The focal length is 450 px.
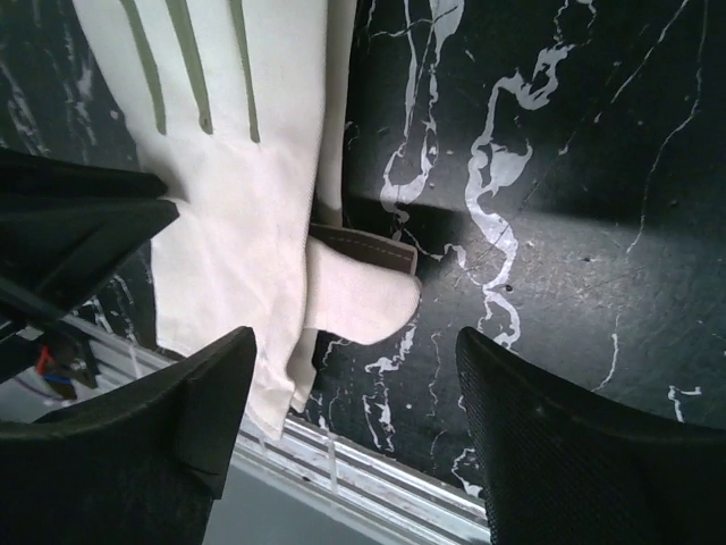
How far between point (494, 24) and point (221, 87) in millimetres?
115

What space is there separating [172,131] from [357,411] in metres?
0.196

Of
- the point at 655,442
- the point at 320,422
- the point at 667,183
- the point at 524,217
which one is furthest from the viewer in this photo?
the point at 320,422

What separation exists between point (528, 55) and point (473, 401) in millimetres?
119

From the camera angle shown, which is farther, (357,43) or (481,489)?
(481,489)

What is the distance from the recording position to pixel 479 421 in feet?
0.400

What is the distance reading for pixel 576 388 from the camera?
92 millimetres

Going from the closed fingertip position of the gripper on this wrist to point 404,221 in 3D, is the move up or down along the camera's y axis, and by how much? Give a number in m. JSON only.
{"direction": "up", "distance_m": 0.045}

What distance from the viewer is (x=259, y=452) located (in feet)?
1.206

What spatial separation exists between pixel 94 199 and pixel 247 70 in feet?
0.348

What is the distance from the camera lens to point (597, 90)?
150mm

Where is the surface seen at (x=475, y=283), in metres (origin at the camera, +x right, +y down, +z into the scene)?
(0.051, 0.003, 0.204)

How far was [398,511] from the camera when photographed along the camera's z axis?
31.4 cm

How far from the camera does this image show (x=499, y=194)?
0.593 ft

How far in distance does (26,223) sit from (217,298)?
4.27 inches

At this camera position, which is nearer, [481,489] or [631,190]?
[631,190]

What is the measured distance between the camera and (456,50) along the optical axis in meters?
0.165

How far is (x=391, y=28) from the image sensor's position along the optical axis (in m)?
0.172

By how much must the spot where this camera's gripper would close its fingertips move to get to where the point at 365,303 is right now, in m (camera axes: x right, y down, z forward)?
(0.003, -0.008, 0.042)

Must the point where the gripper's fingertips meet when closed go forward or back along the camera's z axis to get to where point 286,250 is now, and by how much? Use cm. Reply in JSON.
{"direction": "forward", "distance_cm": 5.5}

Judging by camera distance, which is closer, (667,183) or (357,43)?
(667,183)

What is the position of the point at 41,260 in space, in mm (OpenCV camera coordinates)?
(-158, -8, 216)

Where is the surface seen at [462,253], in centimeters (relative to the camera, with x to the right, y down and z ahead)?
(4.4, -1.1, 20.1)

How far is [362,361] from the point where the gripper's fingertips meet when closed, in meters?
0.117

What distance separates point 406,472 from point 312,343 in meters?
0.112

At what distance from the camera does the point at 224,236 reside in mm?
249

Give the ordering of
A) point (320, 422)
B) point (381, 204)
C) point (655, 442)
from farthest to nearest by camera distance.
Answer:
point (320, 422) > point (381, 204) > point (655, 442)
